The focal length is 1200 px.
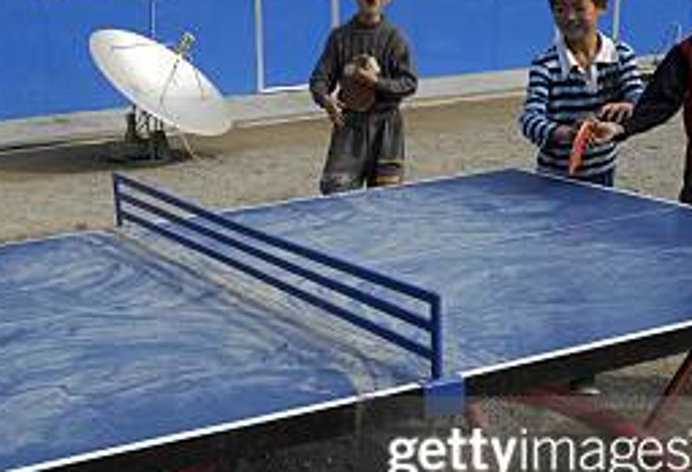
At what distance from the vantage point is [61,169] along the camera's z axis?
391 inches

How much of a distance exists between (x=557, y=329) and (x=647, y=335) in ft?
0.64

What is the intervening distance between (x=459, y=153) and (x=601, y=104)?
5601mm

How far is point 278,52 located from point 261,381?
10037 mm

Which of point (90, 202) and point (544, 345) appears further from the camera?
point (90, 202)

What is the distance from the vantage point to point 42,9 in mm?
10873

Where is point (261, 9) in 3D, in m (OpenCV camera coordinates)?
(-0.85, -2.26, 12.11)

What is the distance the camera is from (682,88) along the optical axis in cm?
450

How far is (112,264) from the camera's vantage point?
3540 mm

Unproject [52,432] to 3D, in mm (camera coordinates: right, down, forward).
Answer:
(-564, 379, 2258)

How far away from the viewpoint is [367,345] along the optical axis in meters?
2.77

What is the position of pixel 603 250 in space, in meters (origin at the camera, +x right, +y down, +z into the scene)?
(0.74, 0.05, 3.59)

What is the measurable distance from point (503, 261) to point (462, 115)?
9147 millimetres

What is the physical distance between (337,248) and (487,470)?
3.95 ft

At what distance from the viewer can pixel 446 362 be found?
2.63m

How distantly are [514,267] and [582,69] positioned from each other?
147 centimetres

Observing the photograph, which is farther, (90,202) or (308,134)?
(308,134)

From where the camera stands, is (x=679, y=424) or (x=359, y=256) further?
(x=679, y=424)

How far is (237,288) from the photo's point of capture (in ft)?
10.6

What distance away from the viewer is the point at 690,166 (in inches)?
182

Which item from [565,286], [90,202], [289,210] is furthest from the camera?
[90,202]

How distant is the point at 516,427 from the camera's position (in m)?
4.73

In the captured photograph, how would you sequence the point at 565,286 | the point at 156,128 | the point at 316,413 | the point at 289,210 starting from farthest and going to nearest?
the point at 156,128 > the point at 289,210 > the point at 565,286 > the point at 316,413
